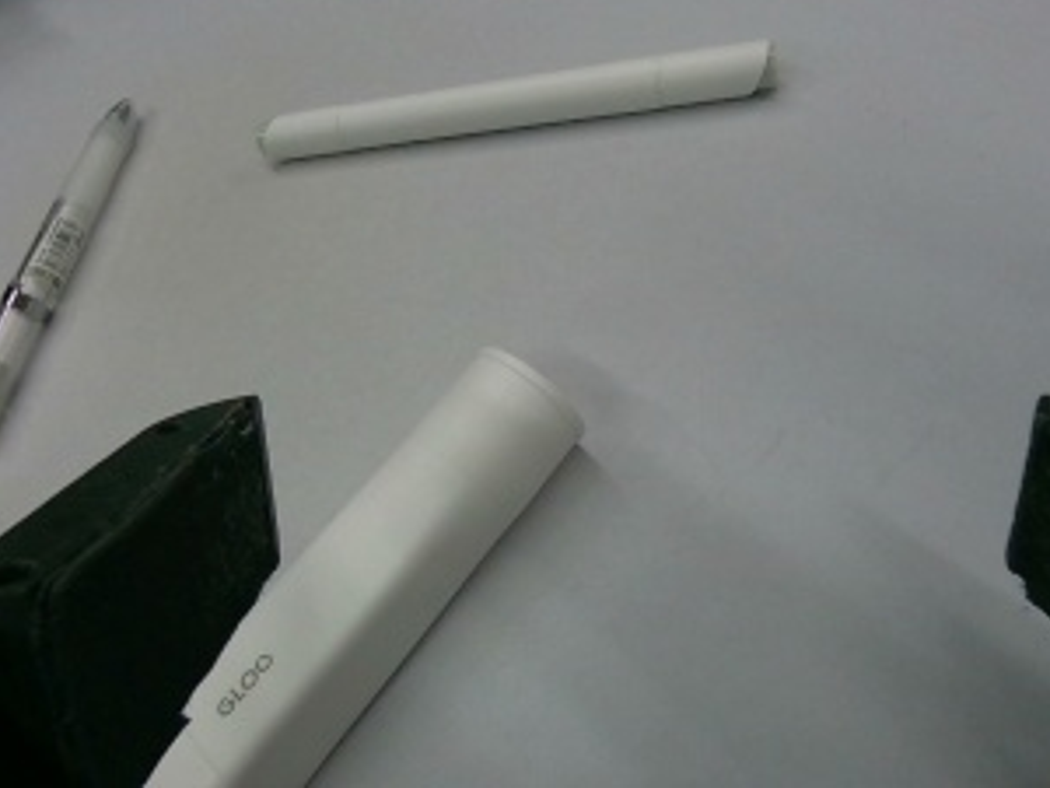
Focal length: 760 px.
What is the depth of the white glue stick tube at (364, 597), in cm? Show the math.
True size ≈ 2.4 cm
Opposite edges: (307, 552), (419, 641)
Size in the image = √((419 − 307)² + (641 − 552)²) = 143 px
Distance = focal length × true size ÷ size in the image = 760 × 2.4 ÷ 143 = 12.8 cm
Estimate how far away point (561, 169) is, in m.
0.192
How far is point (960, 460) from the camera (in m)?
0.127
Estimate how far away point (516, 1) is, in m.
0.243
